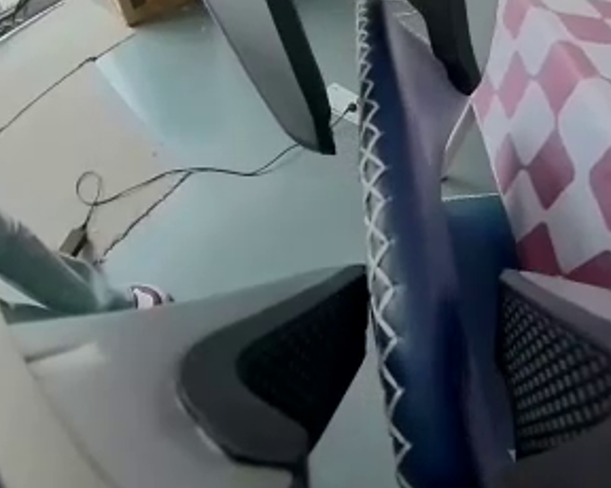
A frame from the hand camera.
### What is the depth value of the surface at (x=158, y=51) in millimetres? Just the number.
1372

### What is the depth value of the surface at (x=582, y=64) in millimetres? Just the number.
189

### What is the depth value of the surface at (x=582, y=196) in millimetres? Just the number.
219

